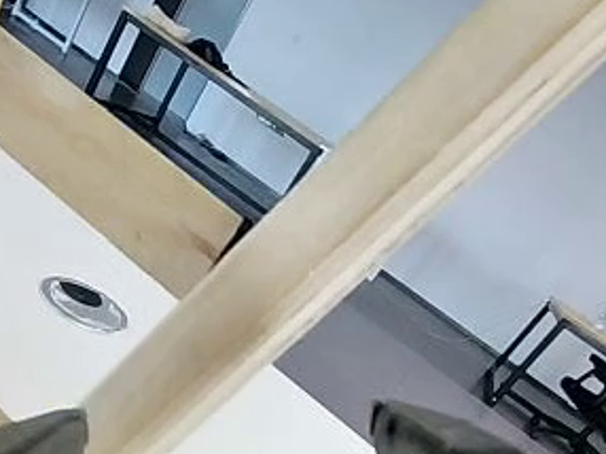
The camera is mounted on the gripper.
- How far from the surface at (340, 278) is the surface at (66, 329), in inches?
- Best guess: 10 in.
- For this image, determine the depth of the surface at (393, 228). In inches, please.
- The depth is 5 in.
- Between the surface at (43, 85) and the surface at (393, 228), what's the distance, in inches?
- roughly 4 in
